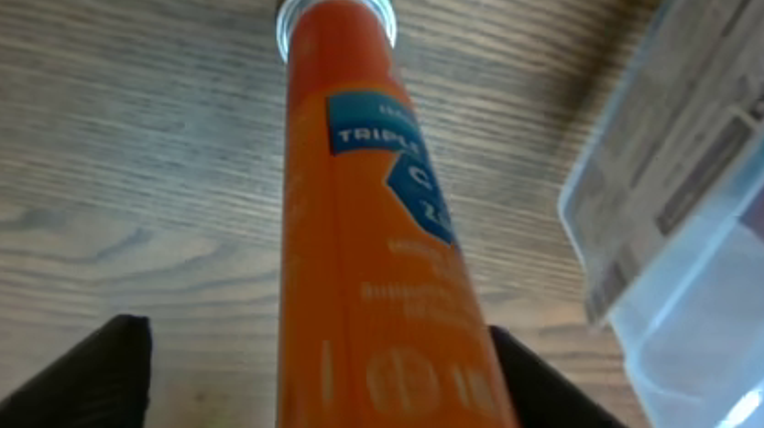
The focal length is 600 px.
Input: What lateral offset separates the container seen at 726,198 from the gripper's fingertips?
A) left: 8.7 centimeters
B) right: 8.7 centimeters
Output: B) right: 8.7 centimeters
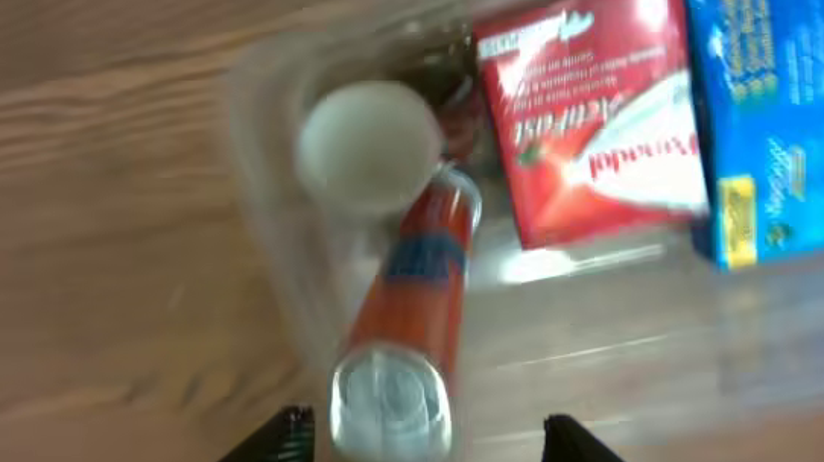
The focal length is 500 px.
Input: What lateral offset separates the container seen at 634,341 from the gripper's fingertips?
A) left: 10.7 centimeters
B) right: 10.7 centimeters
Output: B) right: 10.7 centimeters
